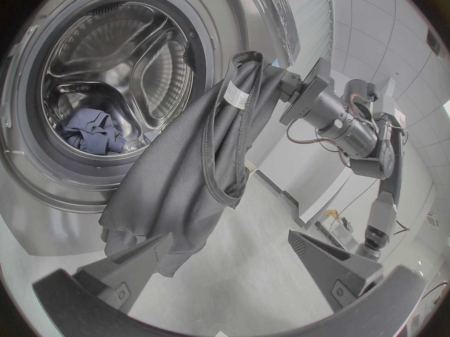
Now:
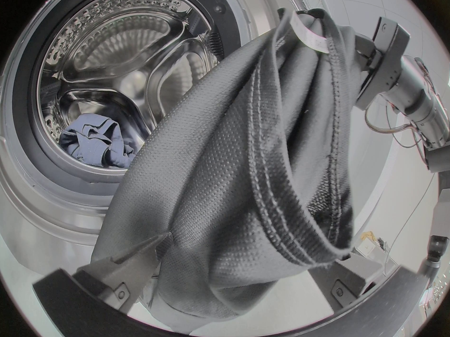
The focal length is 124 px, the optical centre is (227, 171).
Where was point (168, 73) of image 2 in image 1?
[150, 61]
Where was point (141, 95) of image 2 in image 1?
[125, 83]
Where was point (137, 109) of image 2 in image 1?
[121, 96]
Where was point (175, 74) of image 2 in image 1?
[158, 60]
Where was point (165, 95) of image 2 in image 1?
[146, 79]
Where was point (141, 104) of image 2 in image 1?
[124, 90]
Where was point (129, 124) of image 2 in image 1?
[114, 108]
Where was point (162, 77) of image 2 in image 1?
[145, 66]
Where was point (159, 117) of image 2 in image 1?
[142, 103]
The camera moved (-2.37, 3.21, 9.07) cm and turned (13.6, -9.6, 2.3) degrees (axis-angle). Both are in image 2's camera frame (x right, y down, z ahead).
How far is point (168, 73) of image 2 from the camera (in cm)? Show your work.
Same point in image 1: (150, 61)
Lens distortion: too large to triangulate
Depth by eye ~ 28.4 cm
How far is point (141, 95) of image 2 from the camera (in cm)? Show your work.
Same point in image 1: (125, 83)
Lens distortion: too large to triangulate
Depth by eye ~ 26.8 cm
